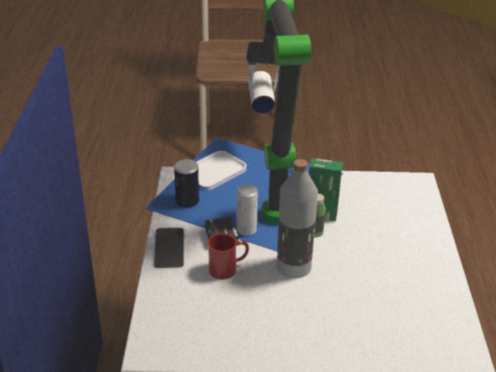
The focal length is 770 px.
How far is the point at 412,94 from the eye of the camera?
13.994 ft

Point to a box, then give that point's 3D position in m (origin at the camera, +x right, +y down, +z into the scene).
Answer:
(327, 184), at (0.207, -0.005, 2.014)

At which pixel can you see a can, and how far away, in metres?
(187, 184), 2.063 metres

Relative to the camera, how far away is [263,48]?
2.099 metres

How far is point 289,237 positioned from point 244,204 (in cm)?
18.6

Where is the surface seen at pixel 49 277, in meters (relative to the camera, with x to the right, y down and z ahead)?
(-0.512, 0.236, 1.991)

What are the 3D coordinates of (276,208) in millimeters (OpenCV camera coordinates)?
(75, 61, 2047)

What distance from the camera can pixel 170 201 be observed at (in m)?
2.138

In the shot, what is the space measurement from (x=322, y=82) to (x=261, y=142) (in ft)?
2.421

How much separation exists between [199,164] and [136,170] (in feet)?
4.554

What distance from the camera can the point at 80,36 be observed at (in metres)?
4.806

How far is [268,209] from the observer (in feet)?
6.751

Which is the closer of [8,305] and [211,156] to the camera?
[8,305]

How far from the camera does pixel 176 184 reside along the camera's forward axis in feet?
6.827

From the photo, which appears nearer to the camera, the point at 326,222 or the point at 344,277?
the point at 344,277

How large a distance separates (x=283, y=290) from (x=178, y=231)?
13.37 inches

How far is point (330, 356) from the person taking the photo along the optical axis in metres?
1.691

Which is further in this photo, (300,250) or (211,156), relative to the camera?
(211,156)

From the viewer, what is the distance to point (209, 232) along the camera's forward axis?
6.517 feet
